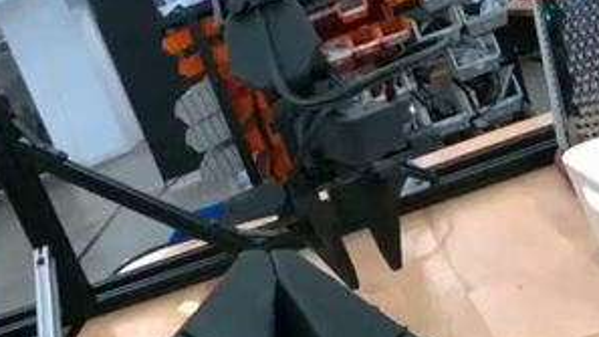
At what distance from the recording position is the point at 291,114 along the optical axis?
49.5 cm

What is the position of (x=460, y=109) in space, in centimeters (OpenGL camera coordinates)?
(56.6, 21.0, -246.0)

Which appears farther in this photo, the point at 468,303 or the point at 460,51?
the point at 460,51

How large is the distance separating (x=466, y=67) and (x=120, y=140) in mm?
3175

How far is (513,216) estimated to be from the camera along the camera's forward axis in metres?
0.662

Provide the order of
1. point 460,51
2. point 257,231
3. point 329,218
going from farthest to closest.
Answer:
point 460,51 > point 257,231 > point 329,218

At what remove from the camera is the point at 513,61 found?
7.812ft

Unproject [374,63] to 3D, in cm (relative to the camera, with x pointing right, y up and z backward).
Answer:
(26.1, 38.3, -245.7)

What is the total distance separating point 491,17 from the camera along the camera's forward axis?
229.2cm

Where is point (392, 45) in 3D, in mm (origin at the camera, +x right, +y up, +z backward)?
(316, 436, -2388)

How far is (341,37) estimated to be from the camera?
97.75 inches

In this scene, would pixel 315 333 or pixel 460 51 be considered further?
pixel 460 51

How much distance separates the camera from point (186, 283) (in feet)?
2.549

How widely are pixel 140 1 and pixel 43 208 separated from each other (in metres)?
3.705

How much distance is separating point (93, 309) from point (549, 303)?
527 millimetres

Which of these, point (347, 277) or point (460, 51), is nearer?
point (347, 277)

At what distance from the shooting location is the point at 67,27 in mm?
4733

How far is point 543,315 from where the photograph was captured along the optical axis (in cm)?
49.0

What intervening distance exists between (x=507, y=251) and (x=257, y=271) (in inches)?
21.22

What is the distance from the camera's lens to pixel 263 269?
0.311 ft

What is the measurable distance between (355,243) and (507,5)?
181.3 cm

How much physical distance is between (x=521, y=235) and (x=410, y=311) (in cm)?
13.7

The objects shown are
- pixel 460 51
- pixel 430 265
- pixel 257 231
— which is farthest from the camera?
pixel 460 51
